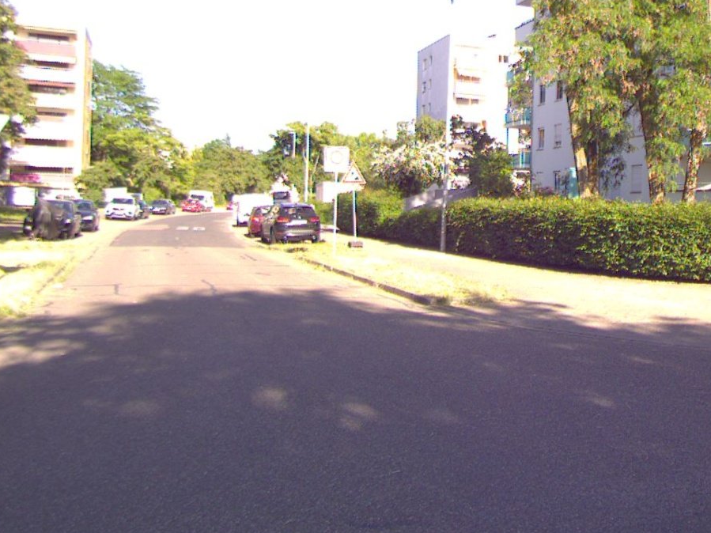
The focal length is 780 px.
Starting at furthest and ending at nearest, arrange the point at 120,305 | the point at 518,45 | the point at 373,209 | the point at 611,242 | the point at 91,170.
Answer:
1. the point at 91,170
2. the point at 373,209
3. the point at 518,45
4. the point at 611,242
5. the point at 120,305

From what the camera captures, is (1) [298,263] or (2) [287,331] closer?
(2) [287,331]

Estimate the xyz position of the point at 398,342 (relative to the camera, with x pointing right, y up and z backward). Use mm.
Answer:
(520, -821, -8922)

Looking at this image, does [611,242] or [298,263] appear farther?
[298,263]

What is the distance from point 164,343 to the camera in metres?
8.80

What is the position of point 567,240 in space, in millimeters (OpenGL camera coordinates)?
(5010, 555, -17908)

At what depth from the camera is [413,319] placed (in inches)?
420

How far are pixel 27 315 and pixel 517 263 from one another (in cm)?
1093

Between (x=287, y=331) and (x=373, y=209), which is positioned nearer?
(x=287, y=331)

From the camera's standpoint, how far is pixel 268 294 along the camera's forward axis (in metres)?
13.4

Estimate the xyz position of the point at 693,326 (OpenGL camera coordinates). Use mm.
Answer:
(4596, -813, -10095)

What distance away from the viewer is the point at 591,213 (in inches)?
661

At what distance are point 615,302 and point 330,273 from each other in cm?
736

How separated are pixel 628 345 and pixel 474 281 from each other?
236 inches

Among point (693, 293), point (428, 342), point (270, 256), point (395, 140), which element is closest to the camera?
point (428, 342)

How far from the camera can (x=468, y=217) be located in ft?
76.2

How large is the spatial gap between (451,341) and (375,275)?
7498 mm

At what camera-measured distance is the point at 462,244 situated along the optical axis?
82.0 feet

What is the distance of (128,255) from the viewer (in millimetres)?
21860

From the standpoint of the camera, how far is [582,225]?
1711 cm

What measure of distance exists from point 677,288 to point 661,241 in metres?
2.09

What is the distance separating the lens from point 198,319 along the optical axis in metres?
10.7

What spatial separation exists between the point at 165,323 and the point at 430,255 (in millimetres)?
11797
